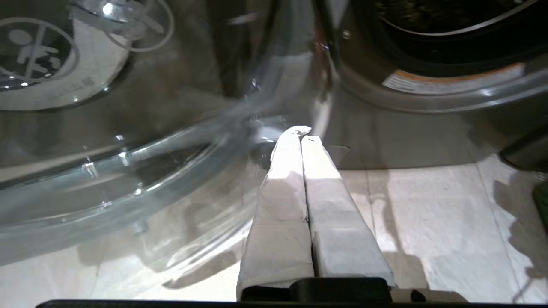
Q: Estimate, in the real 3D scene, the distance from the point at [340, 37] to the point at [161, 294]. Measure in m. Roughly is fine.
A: 0.66 m
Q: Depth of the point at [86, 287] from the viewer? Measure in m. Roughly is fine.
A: 0.66 m
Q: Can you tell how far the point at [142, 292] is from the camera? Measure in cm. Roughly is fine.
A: 65 cm
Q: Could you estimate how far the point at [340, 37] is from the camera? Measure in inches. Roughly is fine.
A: 16 in
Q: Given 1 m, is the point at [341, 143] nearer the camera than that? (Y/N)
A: Y
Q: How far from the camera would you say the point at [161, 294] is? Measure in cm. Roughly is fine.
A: 65 cm
